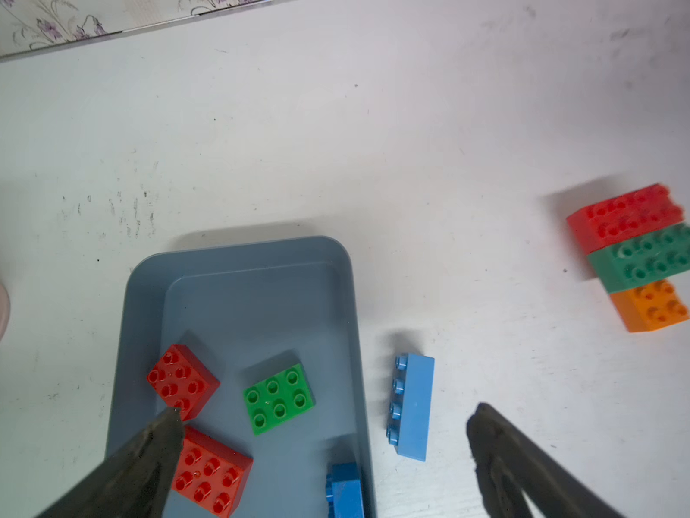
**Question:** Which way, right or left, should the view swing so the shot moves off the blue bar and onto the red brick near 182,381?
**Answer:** left

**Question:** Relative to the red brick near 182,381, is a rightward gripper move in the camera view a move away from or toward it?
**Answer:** away from

